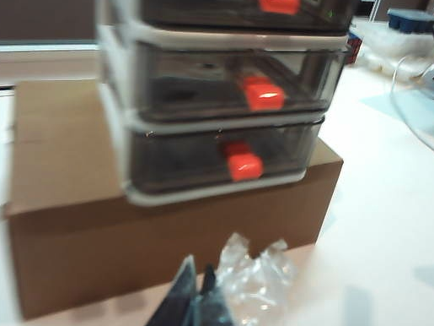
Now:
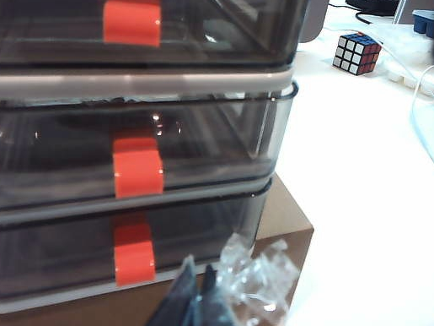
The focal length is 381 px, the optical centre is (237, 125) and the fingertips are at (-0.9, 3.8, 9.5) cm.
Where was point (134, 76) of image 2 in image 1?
[264, 35]
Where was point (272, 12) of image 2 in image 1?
out of view
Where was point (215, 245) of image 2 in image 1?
[281, 165]
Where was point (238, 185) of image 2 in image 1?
[308, 115]
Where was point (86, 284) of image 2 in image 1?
[209, 185]
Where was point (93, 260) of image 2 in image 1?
[212, 169]
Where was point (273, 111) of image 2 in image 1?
[329, 65]
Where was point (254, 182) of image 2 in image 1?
[318, 114]
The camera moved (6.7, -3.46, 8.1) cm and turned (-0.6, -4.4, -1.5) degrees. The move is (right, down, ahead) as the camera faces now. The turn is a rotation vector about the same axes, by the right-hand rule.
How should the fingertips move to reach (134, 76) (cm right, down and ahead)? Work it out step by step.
Match in image 1: (264, 35)
Lens distortion: small
Without the rotation = (264, 35) rotated by (0.6, 4.4, 1.5) degrees = (296, 31)
Disparity in x = 296 − 134 = 162 px
Pixels from centre = 296 − 237 = 59 px
Depth = (focal length × move right − pixels from centre × move ahead) ÷ disparity = (381 × 6.7 − 59 × 8.1) ÷ 162 = (2552.7 − 477.9) ÷ 162 = 2074.8 ÷ 162 = 12.8 cm
Right of the camera = (x − centre x) × depth ÷ focal length = (134 − 237) × 12.8 ÷ 381 = -3.5 cm
Down from the camera = (y − centre y) × depth ÷ focal length = (76 − 125) × 12.8 ÷ 381 = -1.6 cm
From the fingertips = (right, down, depth) − fingertips = (-3.5, -1.6, 12.8) − (-0.9, 3.8, 9.5) = (-2.6, -5.4, 3.3) cm
Between the fingers? no
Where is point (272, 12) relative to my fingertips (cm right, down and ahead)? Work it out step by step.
Match in image 1: out of view, so can't triangulate
Depth by eye ≈ 14.3 cm
Right of the camera = (x − centre x) × depth ÷ focal length = (272 − 237) × 14.3 ÷ 381 = 1.3 cm
Down from the camera = (y − centre y) × depth ÷ focal length = (12 − 125) × 14.3 ÷ 381 = -4.2 cm
From the fingertips = (right, down, depth) − fingertips = (1.3, -4.2, 14.3) − (-0.9, 3.8, 9.5) = (2.2, -8.0, 4.8) cm
Between the fingers? no
